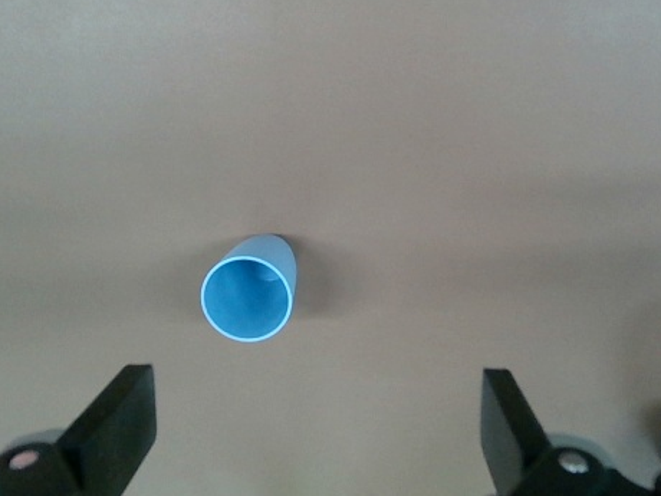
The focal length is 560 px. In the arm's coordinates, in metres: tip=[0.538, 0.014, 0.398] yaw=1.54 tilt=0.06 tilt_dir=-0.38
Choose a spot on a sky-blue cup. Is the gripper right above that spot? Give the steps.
Sky-blue cup: pixel (249, 291)
Going straight down, the gripper lands at: (353, 168)
Offset right in the picture ≈ -0.103 m
Offset up in the picture ≈ -0.115 m
Picture right, in the arm's axes = (cos(yaw), sin(yaw)) = (cos(1.54), sin(1.54)) = (0.031, 1.000)
Picture up, in the arm's axes = (-sin(yaw), cos(yaw)) = (-1.000, 0.031)
Move = offset right · picture right + offset up · picture up = -0.103 · (0.031, 1.000) + (-0.115) · (-1.000, 0.031) = (0.112, -0.107) m
Target = tip + move = (0.538, 0.014) + (0.112, -0.107) = (0.650, -0.093) m
Distance to move = √(0.112² + (-0.107)²) = 0.155 m
Lined up (within 0.02 m)? 0.155 ≥ 0.02, so no
